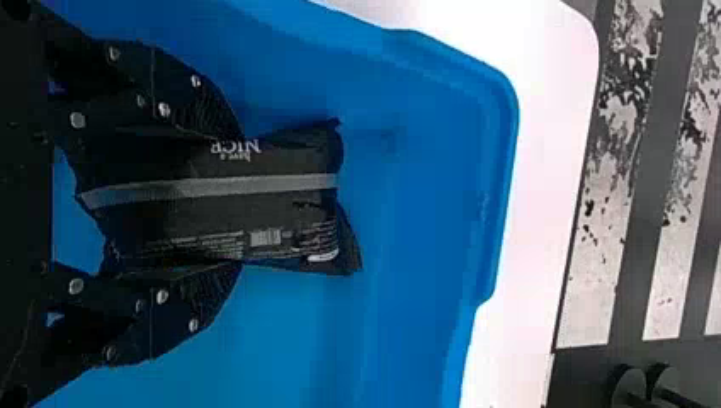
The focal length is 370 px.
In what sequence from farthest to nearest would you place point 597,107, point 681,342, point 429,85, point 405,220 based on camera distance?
1. point 681,342
2. point 597,107
3. point 405,220
4. point 429,85

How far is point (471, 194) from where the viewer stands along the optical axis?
197mm

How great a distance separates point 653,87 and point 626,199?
564mm

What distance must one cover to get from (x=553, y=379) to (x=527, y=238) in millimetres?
1669

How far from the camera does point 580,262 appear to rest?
162.1 cm

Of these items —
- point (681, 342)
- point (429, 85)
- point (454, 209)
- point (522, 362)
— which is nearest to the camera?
point (429, 85)

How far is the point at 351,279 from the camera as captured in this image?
0.794 feet

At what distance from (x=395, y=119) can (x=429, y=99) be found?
34 millimetres

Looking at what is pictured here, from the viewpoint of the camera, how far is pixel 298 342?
23.2 centimetres

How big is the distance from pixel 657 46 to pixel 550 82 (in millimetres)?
2004

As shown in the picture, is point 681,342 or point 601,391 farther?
point 681,342

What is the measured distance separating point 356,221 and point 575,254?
5.451ft

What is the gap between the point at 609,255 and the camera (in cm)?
172.2

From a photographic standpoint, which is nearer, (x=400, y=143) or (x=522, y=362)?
(x=400, y=143)

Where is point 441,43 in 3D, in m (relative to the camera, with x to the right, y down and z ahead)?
(0.037, -0.073, 0.167)

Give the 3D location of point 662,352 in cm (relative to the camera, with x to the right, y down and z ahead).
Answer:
(170.2, 84.9, 205.8)

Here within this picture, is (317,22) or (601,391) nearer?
(317,22)

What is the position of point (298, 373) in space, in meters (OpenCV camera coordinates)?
(-0.040, 0.109, 0.233)

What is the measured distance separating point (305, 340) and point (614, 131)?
188.7 cm

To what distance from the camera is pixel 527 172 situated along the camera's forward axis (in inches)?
12.15

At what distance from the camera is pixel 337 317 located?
9.45 inches

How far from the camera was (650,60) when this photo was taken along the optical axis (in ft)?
5.66

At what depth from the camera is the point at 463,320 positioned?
7.73 inches
